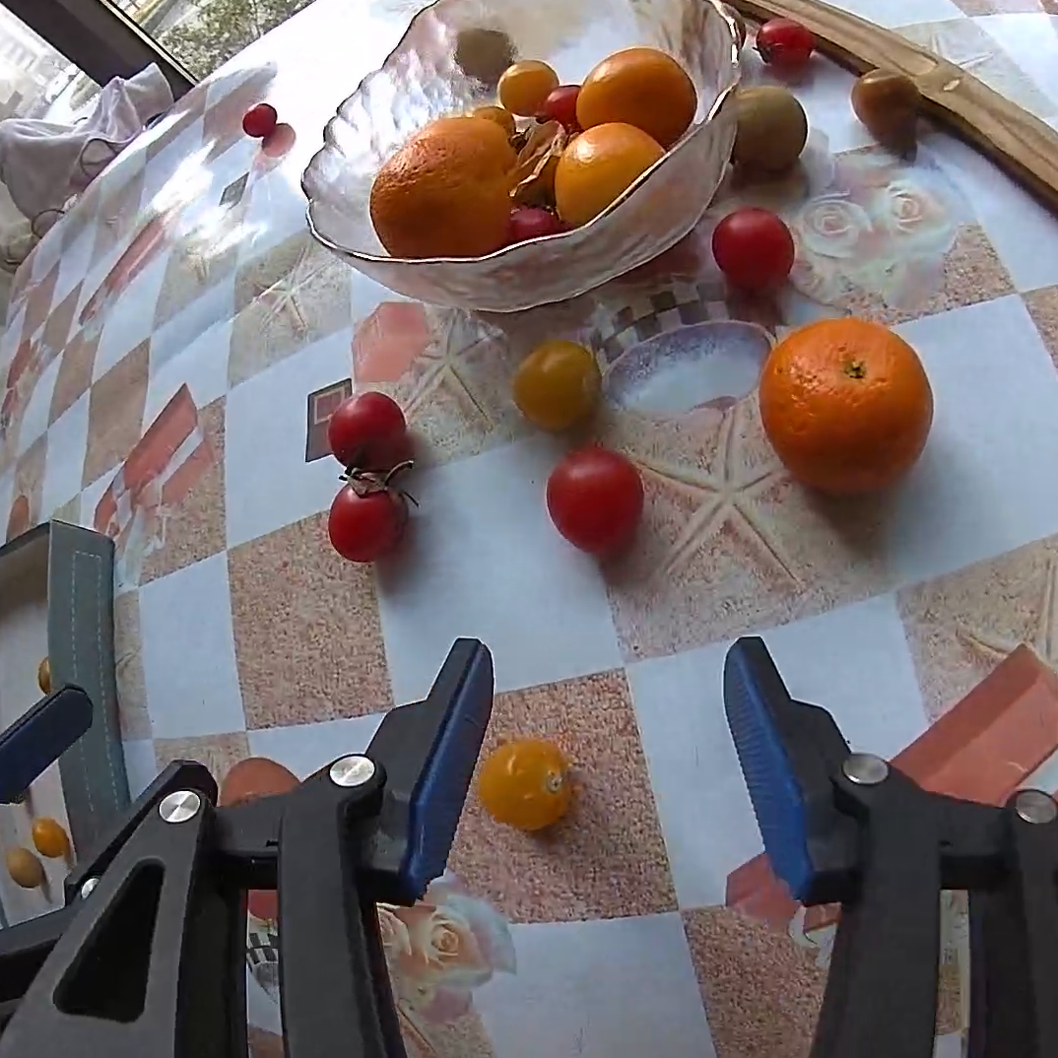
Question: Relative to the wooden strip, is the camera's pointing error a leftward one?
Answer: yes

Question: If a strip of tape covers one side edge of the picture far enough to hide the smooth red tomato located at 365,431 but not the wooden strip, which edge is it on: left or right?
Answer: left

Question: If you spun the picture half a turn, which of the wooden strip or the smooth red tomato located at 365,431 would sit higher in the frame?
Answer: the smooth red tomato

Question: After spinning the image half a turn, is the smooth red tomato located at 365,431 on the right-hand side?
Answer: yes

Question: Trimming the image upward from its lower edge, which of the smooth red tomato located at 365,431 or the wooden strip is the last to be trimmed off?
Answer: the wooden strip

